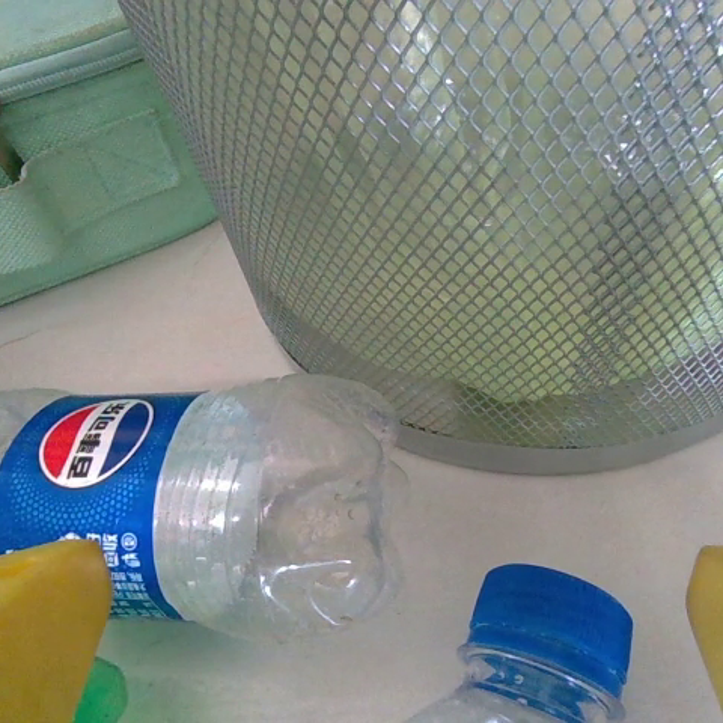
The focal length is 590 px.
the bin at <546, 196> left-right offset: 1in to the right
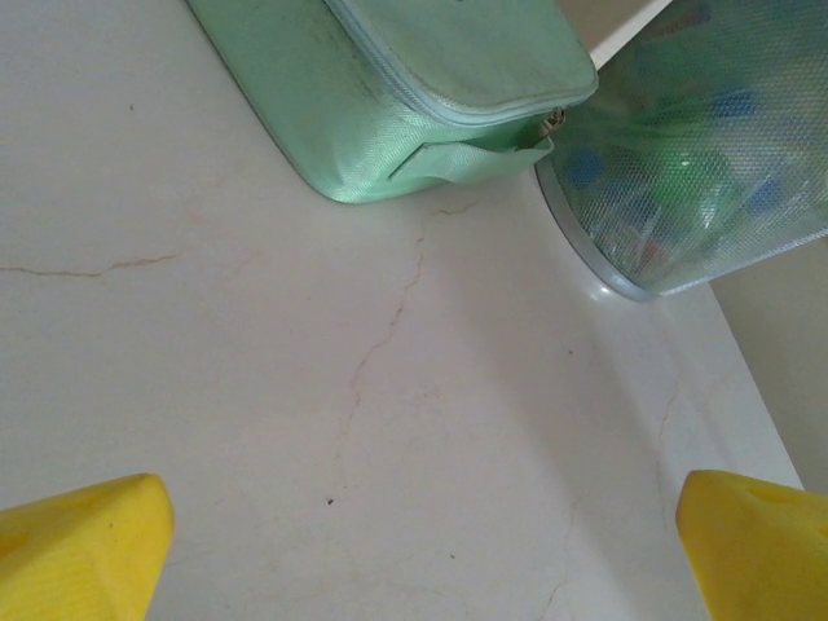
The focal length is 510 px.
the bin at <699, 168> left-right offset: 8in to the right
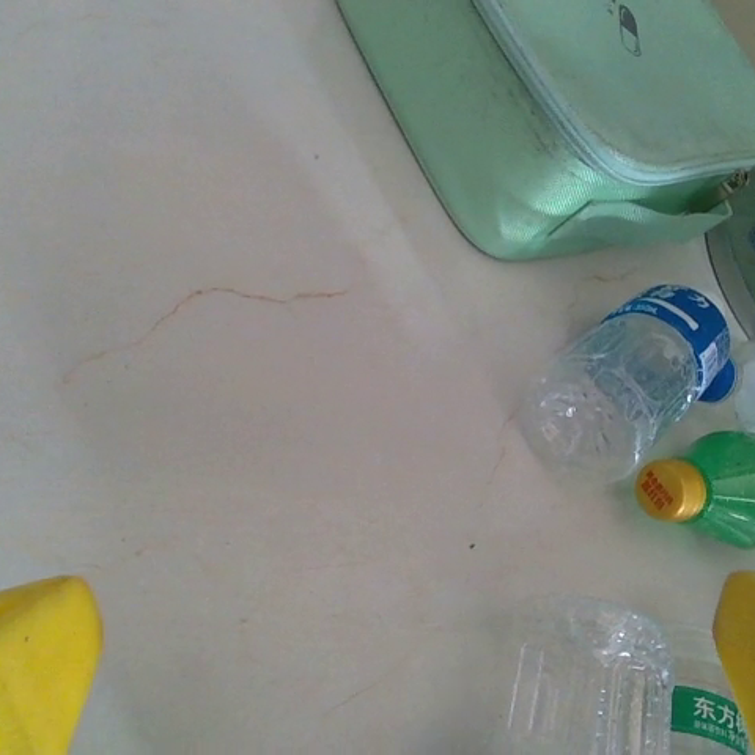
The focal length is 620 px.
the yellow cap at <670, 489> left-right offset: 5in to the right
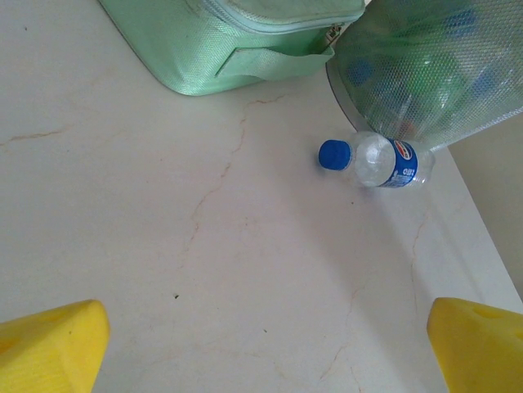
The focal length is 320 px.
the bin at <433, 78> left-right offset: 7in to the right
